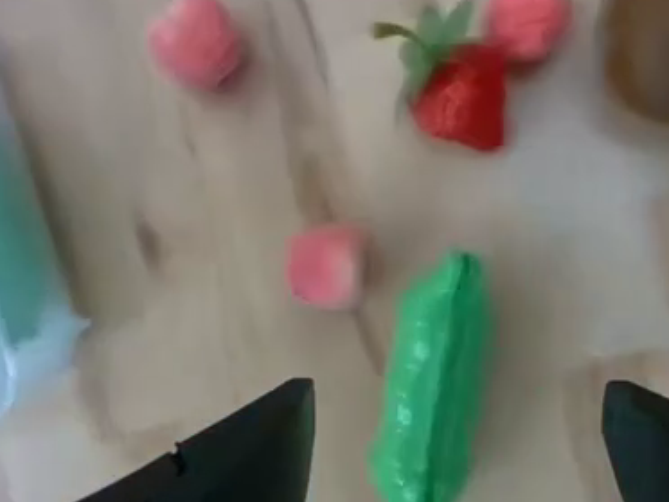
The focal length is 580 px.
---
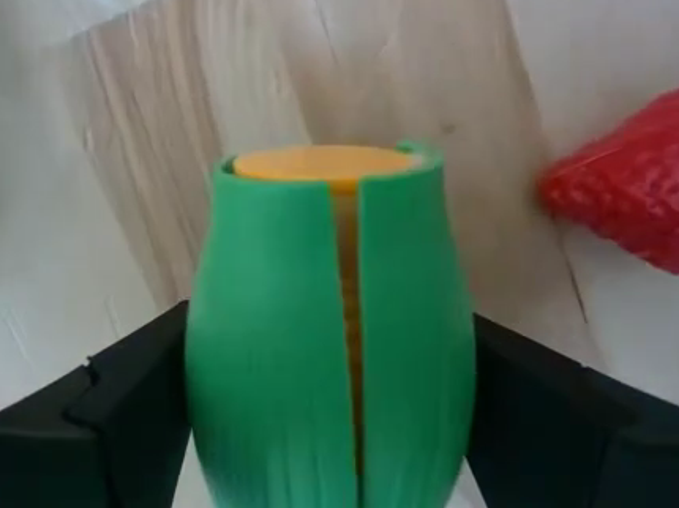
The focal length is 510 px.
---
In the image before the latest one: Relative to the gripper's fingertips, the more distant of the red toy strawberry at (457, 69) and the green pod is the red toy strawberry.
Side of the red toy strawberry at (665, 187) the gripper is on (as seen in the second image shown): left
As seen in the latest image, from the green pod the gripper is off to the right.
